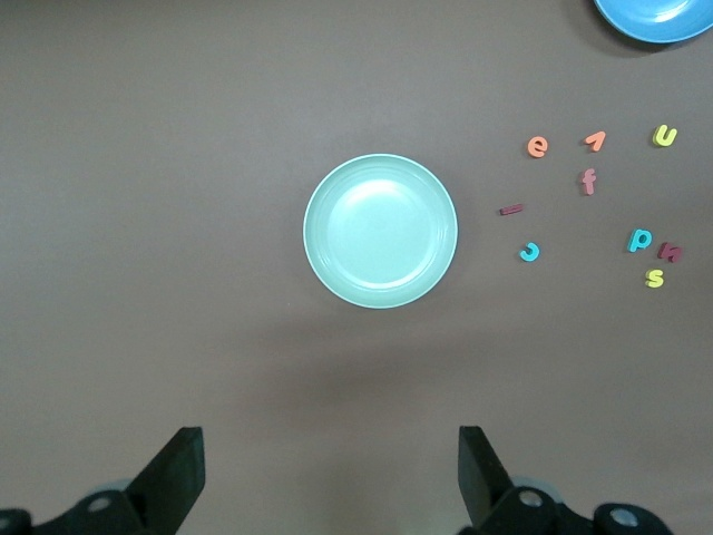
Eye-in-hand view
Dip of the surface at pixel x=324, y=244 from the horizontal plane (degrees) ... 27°
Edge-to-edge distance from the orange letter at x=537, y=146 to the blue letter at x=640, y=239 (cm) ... 16.2 cm
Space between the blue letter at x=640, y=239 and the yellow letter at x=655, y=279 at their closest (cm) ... 3.4 cm
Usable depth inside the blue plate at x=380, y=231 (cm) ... 1.9 cm
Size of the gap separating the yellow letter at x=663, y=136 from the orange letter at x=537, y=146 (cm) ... 14.0 cm
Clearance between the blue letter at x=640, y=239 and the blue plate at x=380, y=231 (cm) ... 23.9 cm
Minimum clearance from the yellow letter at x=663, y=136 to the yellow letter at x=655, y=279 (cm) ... 16.4 cm
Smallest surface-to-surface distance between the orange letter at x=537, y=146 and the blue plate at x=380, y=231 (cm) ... 12.1 cm
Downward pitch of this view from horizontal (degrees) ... 82°
